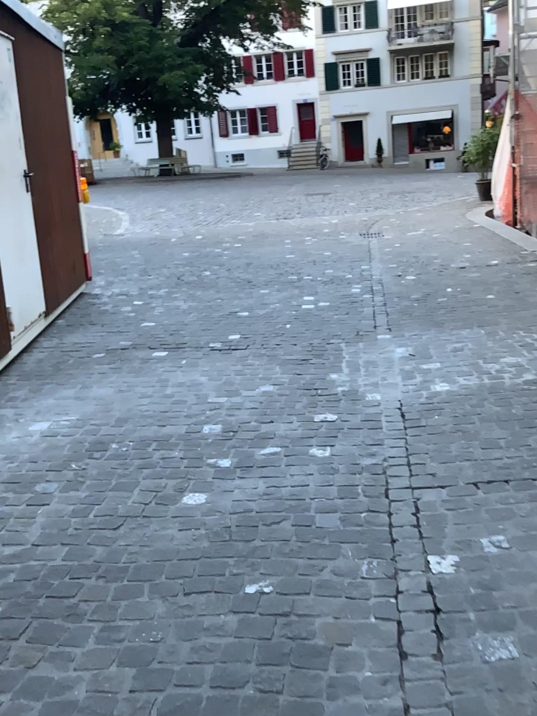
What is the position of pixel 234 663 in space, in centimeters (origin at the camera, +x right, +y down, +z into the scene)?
(-9, 79, 209)

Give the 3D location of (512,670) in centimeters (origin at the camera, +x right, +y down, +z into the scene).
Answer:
(60, 77, 196)

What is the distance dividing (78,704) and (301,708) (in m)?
0.55

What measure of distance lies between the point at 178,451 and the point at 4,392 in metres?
1.47

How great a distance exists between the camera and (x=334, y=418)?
12.7ft

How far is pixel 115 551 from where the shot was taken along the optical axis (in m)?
2.70

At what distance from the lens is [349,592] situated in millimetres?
2378

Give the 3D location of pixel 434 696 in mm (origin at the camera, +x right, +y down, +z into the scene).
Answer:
(399, 811, 1911)

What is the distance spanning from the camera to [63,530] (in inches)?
114

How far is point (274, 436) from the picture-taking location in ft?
12.1

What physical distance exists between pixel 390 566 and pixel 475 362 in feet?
7.39

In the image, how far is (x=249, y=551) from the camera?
2662 mm

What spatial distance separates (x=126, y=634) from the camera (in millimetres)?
2245

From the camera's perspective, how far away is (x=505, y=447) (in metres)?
3.32

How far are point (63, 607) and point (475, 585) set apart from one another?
122 cm

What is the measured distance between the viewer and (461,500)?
9.54 ft
